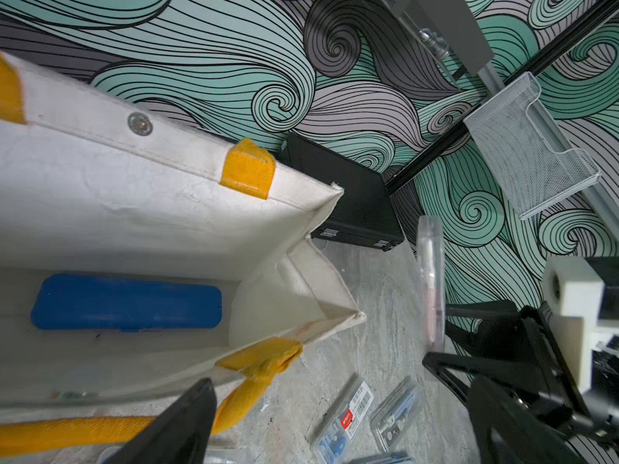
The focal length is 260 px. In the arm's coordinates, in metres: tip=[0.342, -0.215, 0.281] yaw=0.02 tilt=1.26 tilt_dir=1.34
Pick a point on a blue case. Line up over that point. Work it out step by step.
Blue case: pixel (124, 301)
Where the gripper would land: (178, 439)
Gap right in the picture: about -0.091 m
Gap up in the picture: about 0.101 m
Picture right, in the arm's axes = (cos(yaw), sin(yaw)) = (cos(0.02), sin(0.02)) = (1.000, 0.020)
Picture up, in the arm's axes = (-sin(yaw), cos(yaw)) = (-0.020, 1.000)
Move = gap right * picture right + gap up * picture up = -0.091 * (1.000, 0.020) + 0.101 * (-0.020, 1.000) = (-0.093, 0.099) m
Target = tip + move = (0.342, -0.215) + (-0.093, 0.099) = (0.249, -0.116) m
Distance to move = sqrt((-0.093)^2 + 0.099^2) = 0.136 m
Lined up before moving (within 0.02 m)? 0.136 >= 0.02, so no
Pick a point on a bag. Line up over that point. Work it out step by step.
Bag: pixel (136, 193)
Where the gripper would land: (178, 439)
Gap right in the picture: about -0.105 m
Gap up in the picture: about 0.117 m
Picture right, in the arm's axes = (cos(yaw), sin(yaw)) = (cos(0.02), sin(0.02)) = (1.000, 0.020)
Picture up, in the arm's axes = (-sin(yaw), cos(yaw)) = (-0.020, 1.000)
Move = gap right * picture right + gap up * picture up = -0.105 * (1.000, 0.020) + 0.117 * (-0.020, 1.000) = (-0.107, 0.115) m
Target = tip + move = (0.342, -0.215) + (-0.107, 0.115) = (0.235, -0.100) m
Distance to move = sqrt((-0.107)^2 + 0.115^2) = 0.157 m
Lined up before moving (within 0.02 m)? 0.157 >= 0.02, so no
